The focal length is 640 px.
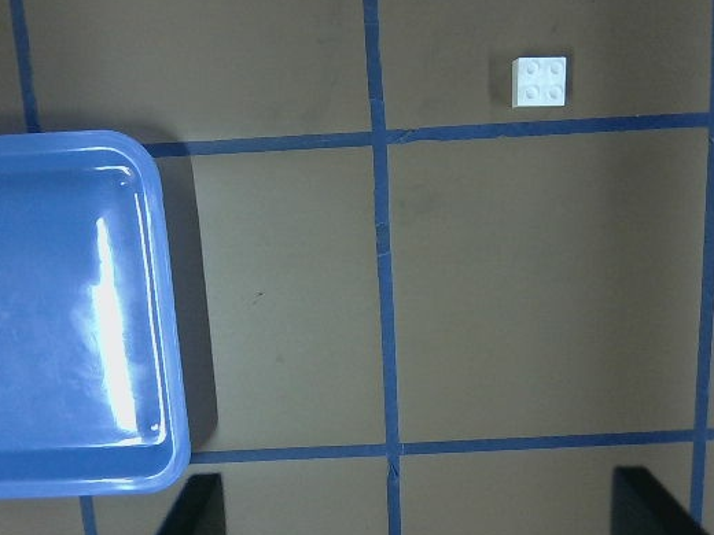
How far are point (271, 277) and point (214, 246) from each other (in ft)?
0.15

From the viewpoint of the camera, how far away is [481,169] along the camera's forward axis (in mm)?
454

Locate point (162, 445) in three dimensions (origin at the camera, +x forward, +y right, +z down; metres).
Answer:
(0.490, -0.148, 0.135)

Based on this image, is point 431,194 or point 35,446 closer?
point 431,194

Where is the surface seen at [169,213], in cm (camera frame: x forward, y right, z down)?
(46.4, -13.5, -3.9)

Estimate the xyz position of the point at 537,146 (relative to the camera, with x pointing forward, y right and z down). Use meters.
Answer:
(0.450, 0.128, -0.086)

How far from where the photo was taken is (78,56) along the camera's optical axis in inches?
17.44

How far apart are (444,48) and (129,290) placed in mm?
285

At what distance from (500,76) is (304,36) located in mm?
139

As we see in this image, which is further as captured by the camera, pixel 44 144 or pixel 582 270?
pixel 582 270

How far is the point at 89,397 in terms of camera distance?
49.1 cm

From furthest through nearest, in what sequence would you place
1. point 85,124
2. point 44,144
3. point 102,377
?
point 102,377
point 85,124
point 44,144

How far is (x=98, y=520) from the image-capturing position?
51.5 centimetres

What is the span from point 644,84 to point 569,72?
0.176ft

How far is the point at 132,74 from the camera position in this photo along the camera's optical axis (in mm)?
445

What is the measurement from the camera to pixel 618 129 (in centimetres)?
44.6

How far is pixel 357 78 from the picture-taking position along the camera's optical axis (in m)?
0.44

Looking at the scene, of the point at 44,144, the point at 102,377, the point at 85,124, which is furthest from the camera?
the point at 102,377

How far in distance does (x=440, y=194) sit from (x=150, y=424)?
0.922 feet

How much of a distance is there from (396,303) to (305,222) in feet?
0.29

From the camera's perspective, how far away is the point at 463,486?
504mm

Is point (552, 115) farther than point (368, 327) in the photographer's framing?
No

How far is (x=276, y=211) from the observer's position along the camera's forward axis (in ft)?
1.52
